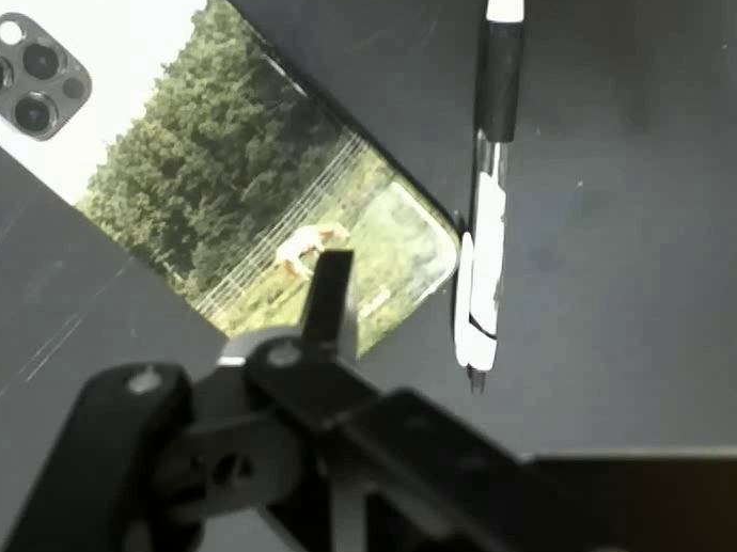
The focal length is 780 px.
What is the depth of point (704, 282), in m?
0.259
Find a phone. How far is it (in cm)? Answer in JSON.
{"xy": [207, 121], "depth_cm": 22.4}
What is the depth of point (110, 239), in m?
0.242
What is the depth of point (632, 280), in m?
0.257
